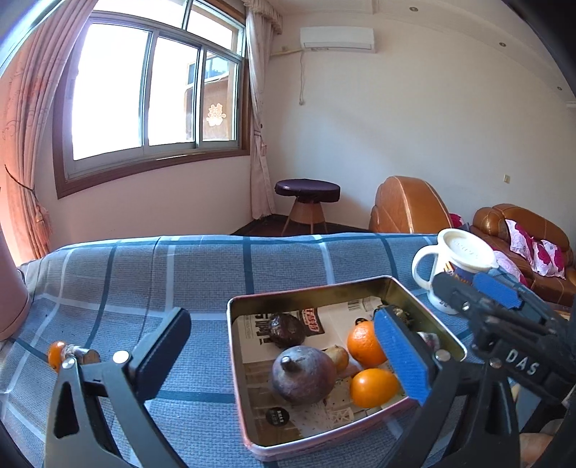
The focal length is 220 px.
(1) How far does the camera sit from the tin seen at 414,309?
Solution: 21.0 centimeters
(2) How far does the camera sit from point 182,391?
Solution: 15.2 centimeters
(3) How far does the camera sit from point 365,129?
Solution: 194.2 centimeters
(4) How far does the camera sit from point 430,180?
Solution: 189.3 centimeters
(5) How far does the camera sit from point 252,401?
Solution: 15.2 centimeters
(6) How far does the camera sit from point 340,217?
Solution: 243.0 centimeters
